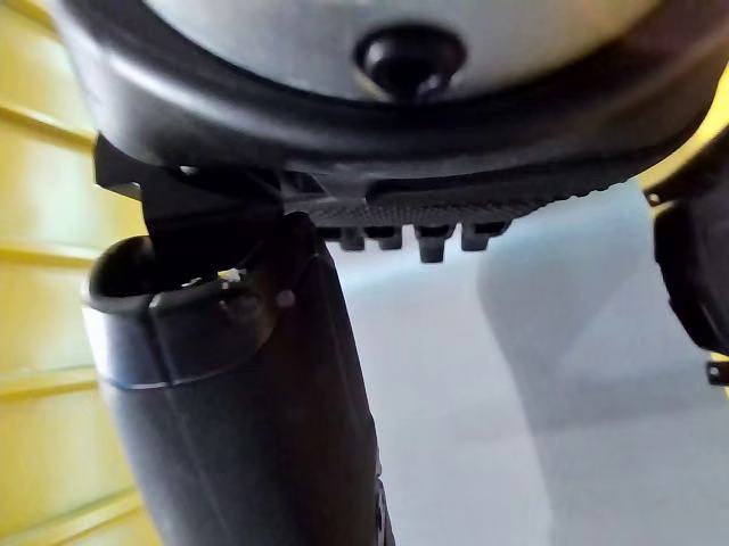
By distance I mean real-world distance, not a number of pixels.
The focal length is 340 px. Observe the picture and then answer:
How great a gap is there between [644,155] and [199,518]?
108 mm

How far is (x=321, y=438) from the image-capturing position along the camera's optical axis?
0.07m

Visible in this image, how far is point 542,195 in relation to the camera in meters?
0.07

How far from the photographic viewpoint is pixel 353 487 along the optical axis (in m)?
0.08

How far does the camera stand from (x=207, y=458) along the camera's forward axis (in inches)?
2.45

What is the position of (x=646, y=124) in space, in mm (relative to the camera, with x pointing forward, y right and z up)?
(58, 46, 26)

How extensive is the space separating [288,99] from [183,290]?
3.5 centimetres

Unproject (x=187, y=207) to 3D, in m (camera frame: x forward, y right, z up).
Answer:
(0.066, -0.035, 0.013)

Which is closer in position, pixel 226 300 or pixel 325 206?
pixel 226 300

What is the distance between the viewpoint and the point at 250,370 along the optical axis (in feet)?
0.19

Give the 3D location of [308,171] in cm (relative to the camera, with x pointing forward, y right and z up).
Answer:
(6.2, -1.2, 1.9)

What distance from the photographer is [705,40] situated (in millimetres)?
48

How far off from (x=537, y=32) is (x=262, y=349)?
0.210 feet

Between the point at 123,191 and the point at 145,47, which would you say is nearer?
the point at 145,47

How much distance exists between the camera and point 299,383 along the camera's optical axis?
0.213ft

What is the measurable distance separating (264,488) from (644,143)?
0.09m

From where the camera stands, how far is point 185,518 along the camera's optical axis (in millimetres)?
66

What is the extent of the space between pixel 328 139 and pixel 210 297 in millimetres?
32

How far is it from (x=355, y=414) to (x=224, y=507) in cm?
3.1

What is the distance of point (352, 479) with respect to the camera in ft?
0.25
